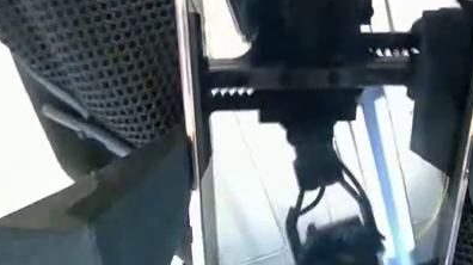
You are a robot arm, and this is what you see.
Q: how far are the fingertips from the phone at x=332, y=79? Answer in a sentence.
The gap between the jaw tips and the phone at x=332, y=79 is about 25 millimeters.
